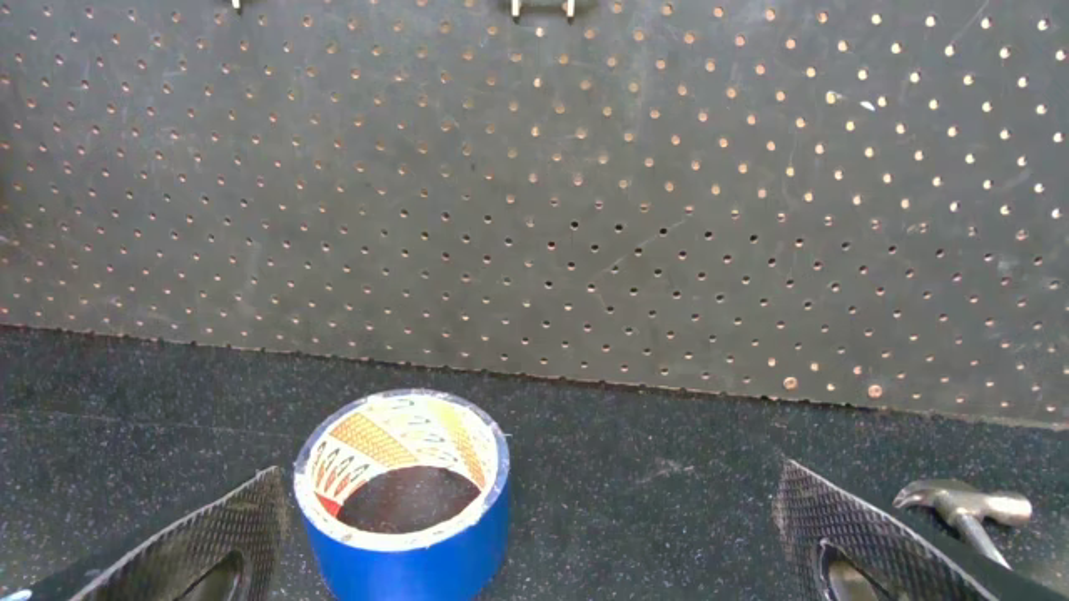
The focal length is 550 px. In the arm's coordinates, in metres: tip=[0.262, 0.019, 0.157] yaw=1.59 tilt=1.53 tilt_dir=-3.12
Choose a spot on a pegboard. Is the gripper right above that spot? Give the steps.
Pegboard: at (585, 216)
Going straight down, the gripper lands: below the image
Error right in the image ≈ 0.026 m
Error up in the image ≈ 0.228 m
Image right, in the arm's axes = (cos(yaw), sin(yaw)) = (cos(1.59), sin(1.59)) = (-0.019, 1.000)
Image up, in the arm's axes = (-sin(yaw), cos(yaw)) = (-1.000, -0.019)
Move = error right × image right + error up × image up = 0.026 × (-0.019, 1.000) + 0.228 × (-1.000, -0.019) = (-0.228, 0.022) m
Target = tip + move = (0.262, 0.019) + (-0.228, 0.022) = (0.034, 0.041) m
Distance to move = √((-0.228)² + 0.022²) = 0.229 m
Lined up (within 0.02 m)? 0.229 ≥ 0.02, so no
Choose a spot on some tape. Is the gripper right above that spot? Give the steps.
Tape: at (401, 493)
Going straight down, the gripper lands: below the image
Error right in the image ≈ -0.065 m
Error up in the image ≈ 0.119 m
Image right, in the arm's axes = (cos(yaw), sin(yaw)) = (cos(1.59), sin(1.59)) = (-0.019, 1.000)
Image up, in the arm's axes = (-sin(yaw), cos(yaw)) = (-1.000, -0.019)
Move = error right × image right + error up × image up = -0.065 × (-0.019, 1.000) + 0.119 × (-1.000, -0.019) = (-0.118, -0.067) m
Target = tip + move = (0.262, 0.019) + (-0.118, -0.067) = (0.144, -0.048) m
Distance to move = √((-0.118)² + (-0.067)²) = 0.136 m
Lined up (within 0.02 m)? 0.136 ≥ 0.02, so no
